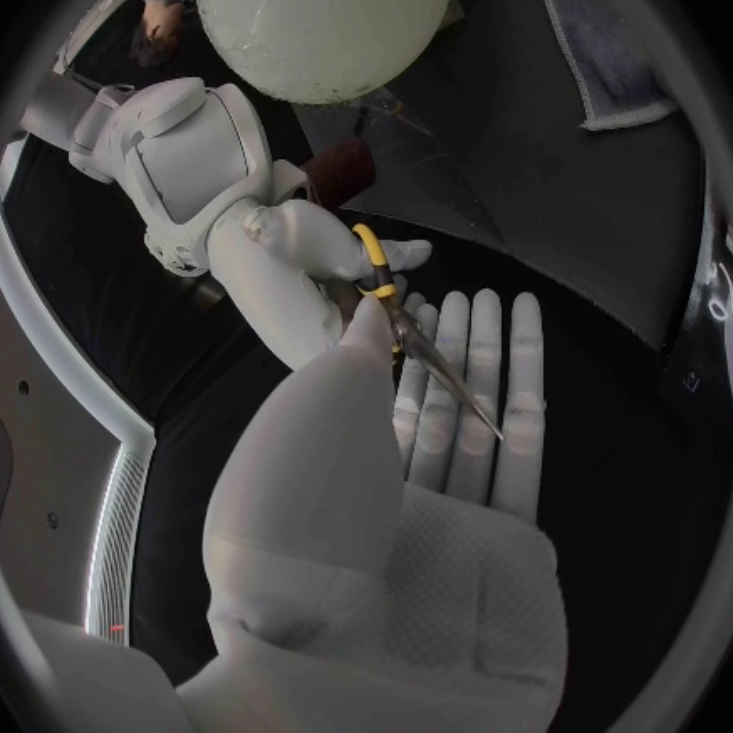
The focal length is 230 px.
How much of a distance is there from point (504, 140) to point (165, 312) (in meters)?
1.397

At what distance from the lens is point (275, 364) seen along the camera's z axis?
2.671ft

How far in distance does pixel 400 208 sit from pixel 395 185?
31mm

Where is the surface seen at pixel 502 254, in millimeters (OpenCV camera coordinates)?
(134, -88, 192)

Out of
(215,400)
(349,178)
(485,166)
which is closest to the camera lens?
(485,166)

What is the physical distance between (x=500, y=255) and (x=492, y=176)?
0.213 feet

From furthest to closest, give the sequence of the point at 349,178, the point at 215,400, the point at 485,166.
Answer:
the point at 215,400 → the point at 349,178 → the point at 485,166

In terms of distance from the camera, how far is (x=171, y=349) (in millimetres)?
986

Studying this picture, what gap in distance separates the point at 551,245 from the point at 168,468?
140.1cm

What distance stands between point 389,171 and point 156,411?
5.297 feet

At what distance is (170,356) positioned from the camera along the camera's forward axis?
3.256 feet

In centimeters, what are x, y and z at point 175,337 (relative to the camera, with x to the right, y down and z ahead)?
(-104.1, -12.8, 97.6)

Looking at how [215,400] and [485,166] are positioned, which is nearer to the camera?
[485,166]

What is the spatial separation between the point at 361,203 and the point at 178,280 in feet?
3.407

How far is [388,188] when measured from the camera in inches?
12.87

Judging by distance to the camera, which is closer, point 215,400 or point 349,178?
point 349,178

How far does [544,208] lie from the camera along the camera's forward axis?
0.415ft

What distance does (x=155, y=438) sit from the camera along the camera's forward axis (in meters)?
1.037

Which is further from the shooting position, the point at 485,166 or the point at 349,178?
the point at 349,178

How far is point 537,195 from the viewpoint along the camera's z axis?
4.97 inches

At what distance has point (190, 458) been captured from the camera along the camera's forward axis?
2.538 ft

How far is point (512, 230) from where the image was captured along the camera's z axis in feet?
0.540

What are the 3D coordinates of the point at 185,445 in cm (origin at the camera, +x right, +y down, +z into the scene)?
(-85.4, 29.9, 84.6)
